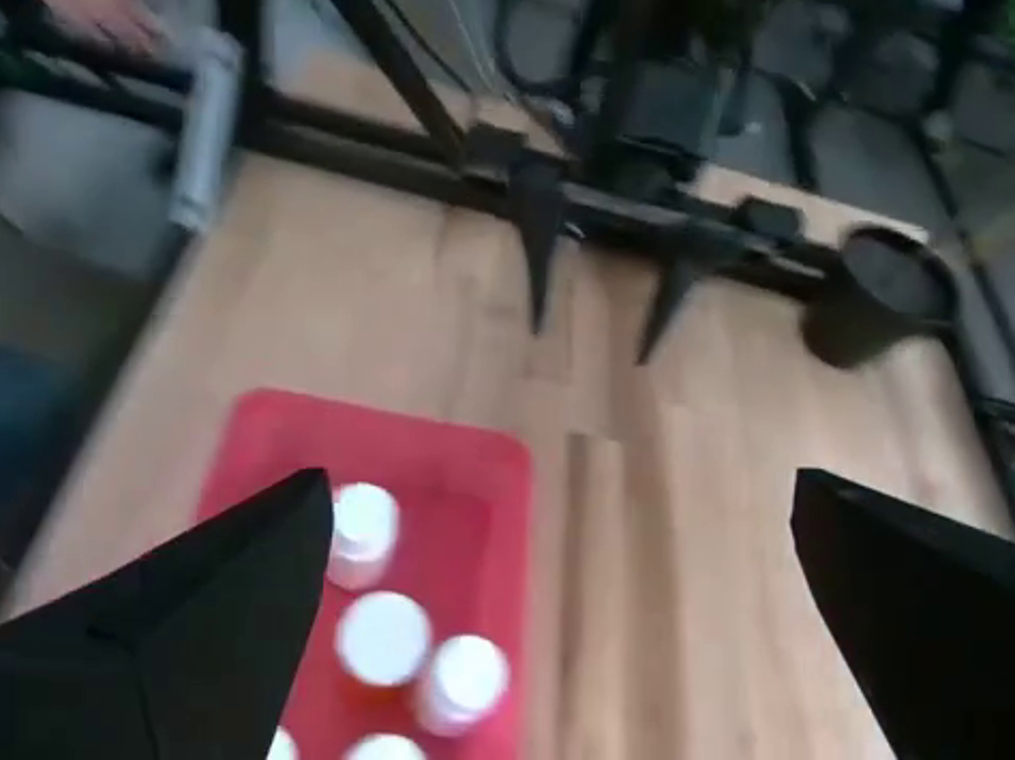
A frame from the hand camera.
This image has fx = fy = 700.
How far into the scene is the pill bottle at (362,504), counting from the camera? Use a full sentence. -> The distance from the camera to the pill bottle at (362,504) is 38.9 cm.
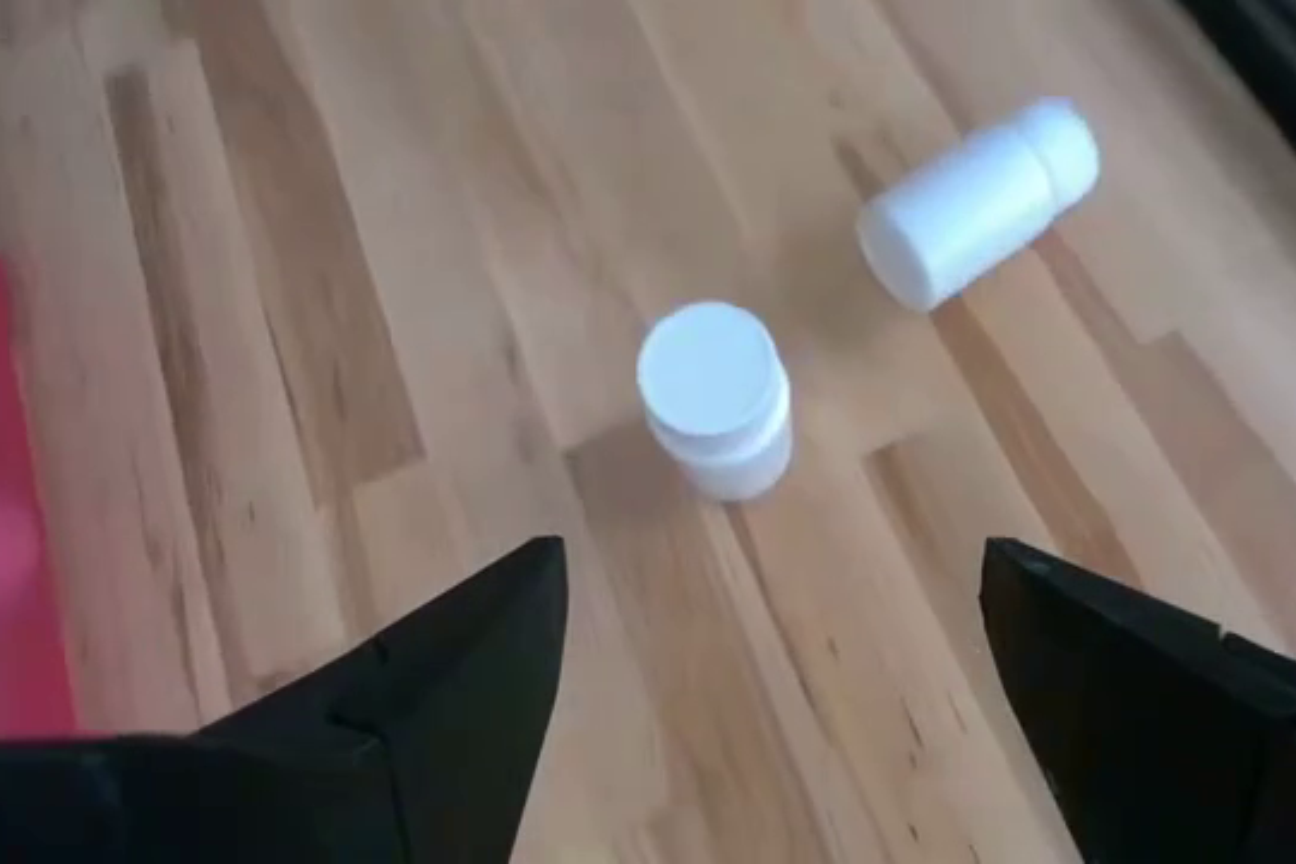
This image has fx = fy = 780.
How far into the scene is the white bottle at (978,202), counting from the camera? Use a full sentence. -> The distance from the camera to the white bottle at (978,202) is 23.4 cm.
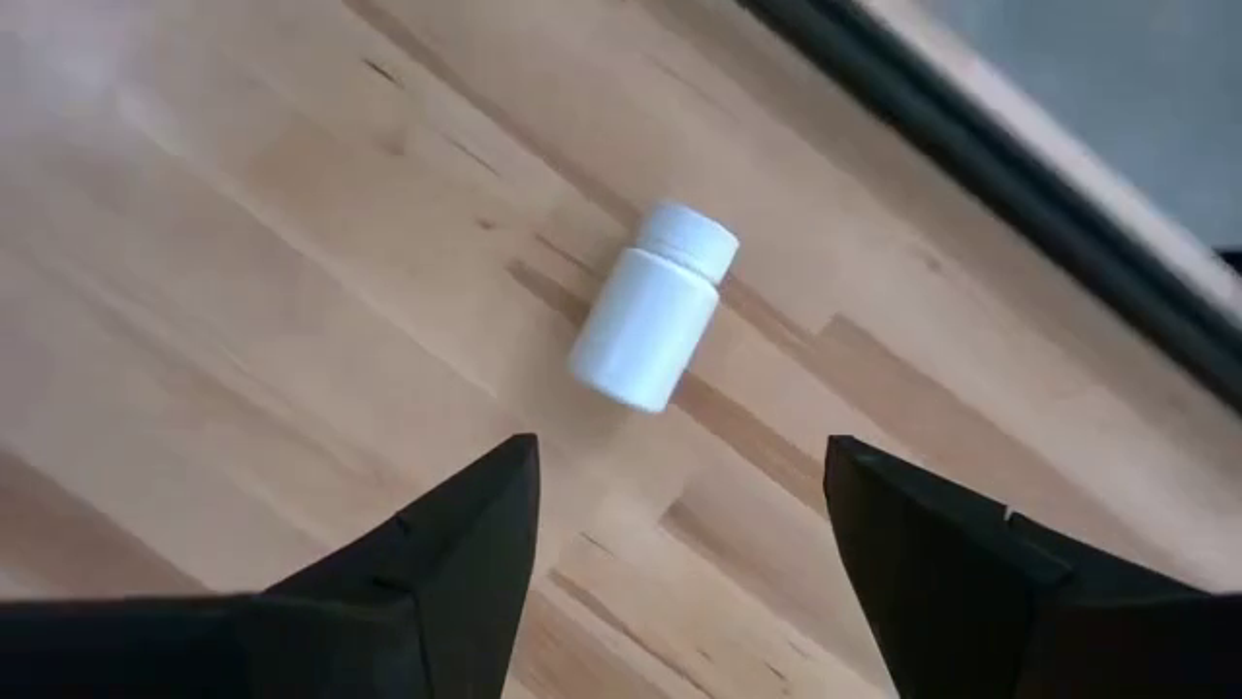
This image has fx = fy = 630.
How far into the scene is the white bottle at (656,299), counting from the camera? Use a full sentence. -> The distance from the camera to the white bottle at (656,299) is 21.6 cm.
